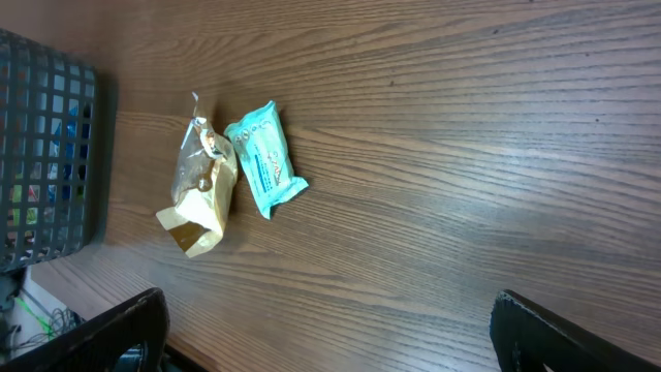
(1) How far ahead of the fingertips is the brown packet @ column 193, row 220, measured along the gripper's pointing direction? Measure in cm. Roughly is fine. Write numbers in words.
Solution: twenty-eight centimetres
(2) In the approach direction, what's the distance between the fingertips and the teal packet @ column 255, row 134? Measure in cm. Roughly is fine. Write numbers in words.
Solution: thirty-two centimetres
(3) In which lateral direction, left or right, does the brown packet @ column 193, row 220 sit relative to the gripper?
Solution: left
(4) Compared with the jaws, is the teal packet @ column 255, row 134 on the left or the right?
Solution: left
